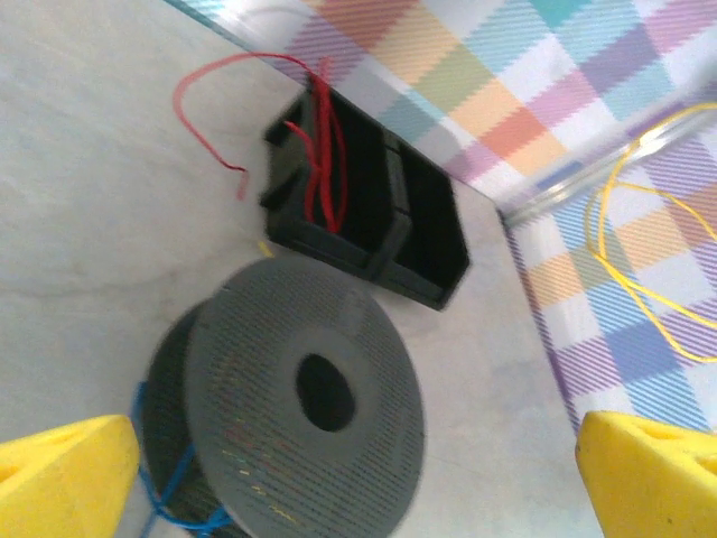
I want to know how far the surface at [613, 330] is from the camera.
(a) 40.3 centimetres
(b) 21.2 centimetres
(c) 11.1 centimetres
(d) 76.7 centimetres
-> (d) 76.7 centimetres
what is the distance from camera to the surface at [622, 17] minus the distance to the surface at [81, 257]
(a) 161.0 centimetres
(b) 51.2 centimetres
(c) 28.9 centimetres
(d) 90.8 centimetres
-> (c) 28.9 centimetres
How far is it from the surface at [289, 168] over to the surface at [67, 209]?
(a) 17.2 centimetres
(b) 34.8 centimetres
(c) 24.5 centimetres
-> (a) 17.2 centimetres
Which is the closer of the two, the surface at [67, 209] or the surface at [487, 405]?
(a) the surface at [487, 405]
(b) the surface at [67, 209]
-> (b) the surface at [67, 209]
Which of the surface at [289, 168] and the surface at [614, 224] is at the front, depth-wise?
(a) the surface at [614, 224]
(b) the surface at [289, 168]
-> (b) the surface at [289, 168]
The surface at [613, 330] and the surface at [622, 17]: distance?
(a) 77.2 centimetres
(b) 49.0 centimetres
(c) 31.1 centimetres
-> (b) 49.0 centimetres
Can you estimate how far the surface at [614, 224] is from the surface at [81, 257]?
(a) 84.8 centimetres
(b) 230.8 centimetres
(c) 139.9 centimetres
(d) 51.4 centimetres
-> (a) 84.8 centimetres
